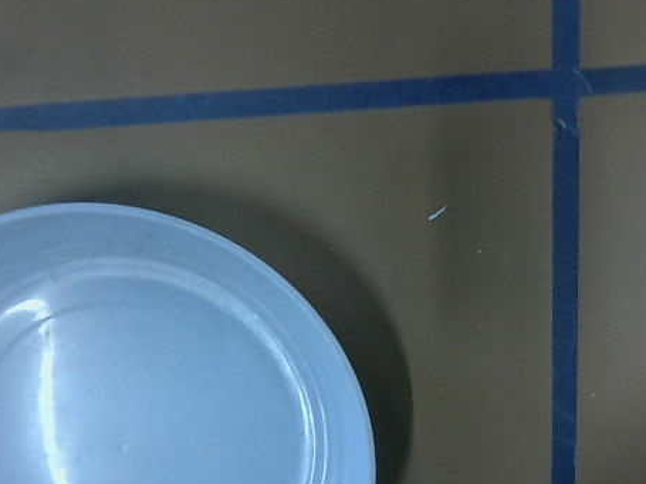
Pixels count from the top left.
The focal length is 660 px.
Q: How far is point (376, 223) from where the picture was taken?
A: 25.2 centimeters
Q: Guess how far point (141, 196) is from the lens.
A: 25.2 centimeters
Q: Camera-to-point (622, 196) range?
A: 24.8 centimeters
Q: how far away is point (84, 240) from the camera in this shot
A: 24.4 centimeters
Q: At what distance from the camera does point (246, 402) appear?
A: 25.9 centimeters
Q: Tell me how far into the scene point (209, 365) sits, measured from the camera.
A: 25.7 centimeters
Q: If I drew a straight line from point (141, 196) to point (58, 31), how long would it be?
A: 6.5 centimeters
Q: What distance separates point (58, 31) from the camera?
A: 24.4 centimeters
